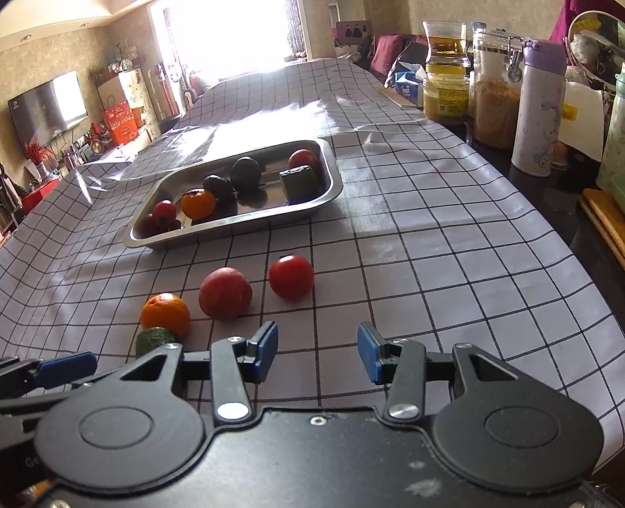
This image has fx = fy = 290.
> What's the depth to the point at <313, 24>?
299.7 centimeters
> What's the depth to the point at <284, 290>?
21.1 centimeters
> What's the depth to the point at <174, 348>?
8.1 centimeters
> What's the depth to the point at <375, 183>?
32.9 centimeters
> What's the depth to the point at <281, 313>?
21.5 centimeters
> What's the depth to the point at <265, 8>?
306.6 centimeters
